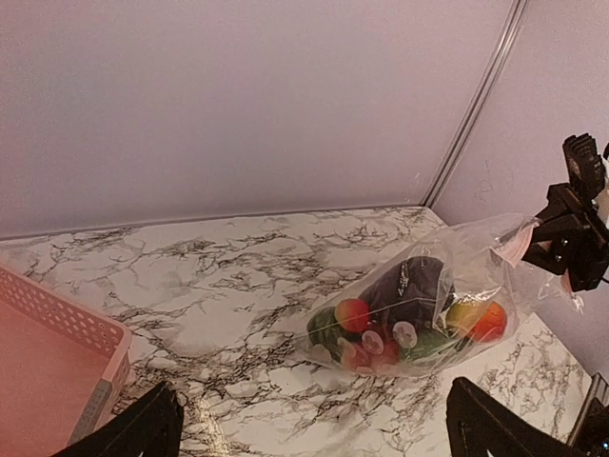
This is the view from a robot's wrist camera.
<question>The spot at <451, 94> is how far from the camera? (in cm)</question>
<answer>I'd say 73 centimeters.</answer>
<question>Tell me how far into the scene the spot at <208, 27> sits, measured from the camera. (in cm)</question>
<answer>I'd say 39 centimeters.</answer>
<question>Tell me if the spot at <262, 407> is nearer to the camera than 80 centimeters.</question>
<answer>Yes.</answer>
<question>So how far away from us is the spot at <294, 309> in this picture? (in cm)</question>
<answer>It's roughly 48 centimeters from the lens.</answer>
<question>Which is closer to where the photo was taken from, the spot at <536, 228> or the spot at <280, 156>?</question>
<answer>The spot at <536, 228> is nearer.</answer>
